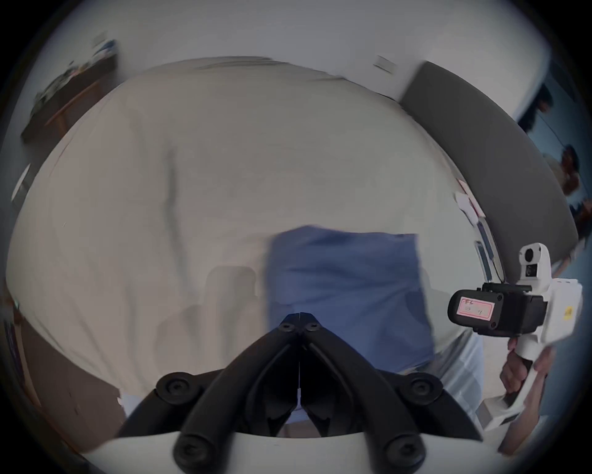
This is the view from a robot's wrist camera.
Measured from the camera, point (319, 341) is 7.2 centimetres away.
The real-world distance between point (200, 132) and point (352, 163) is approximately 29.9 centimetres.
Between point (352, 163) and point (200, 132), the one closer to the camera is point (200, 132).
